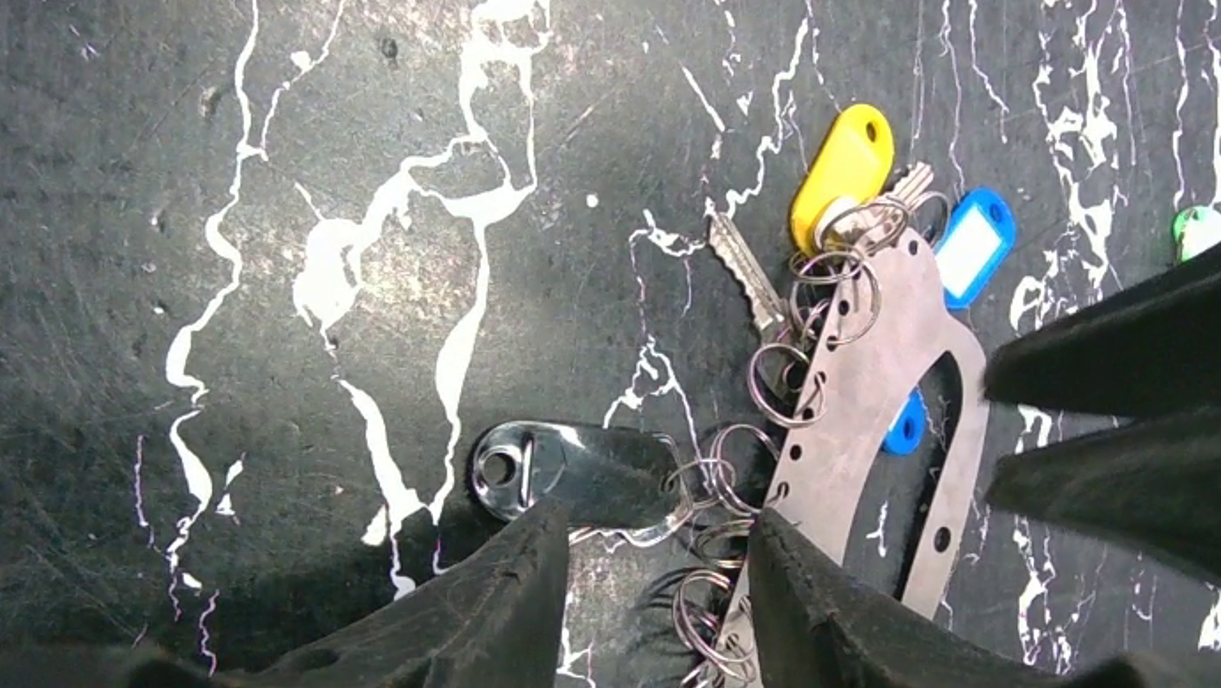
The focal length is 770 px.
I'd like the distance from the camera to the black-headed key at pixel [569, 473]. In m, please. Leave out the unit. 0.168
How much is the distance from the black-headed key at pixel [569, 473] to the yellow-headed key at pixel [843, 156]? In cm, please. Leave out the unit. 11.4
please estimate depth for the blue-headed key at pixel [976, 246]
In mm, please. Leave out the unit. 236
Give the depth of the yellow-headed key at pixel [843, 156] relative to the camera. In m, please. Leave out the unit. 0.206
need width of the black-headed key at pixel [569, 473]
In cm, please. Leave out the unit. 2.3
